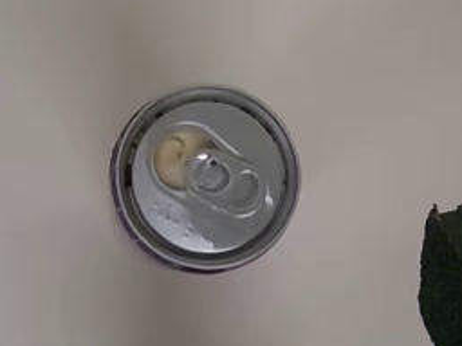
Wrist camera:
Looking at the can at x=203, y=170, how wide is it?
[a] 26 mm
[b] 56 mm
b
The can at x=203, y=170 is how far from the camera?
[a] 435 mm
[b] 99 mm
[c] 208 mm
c
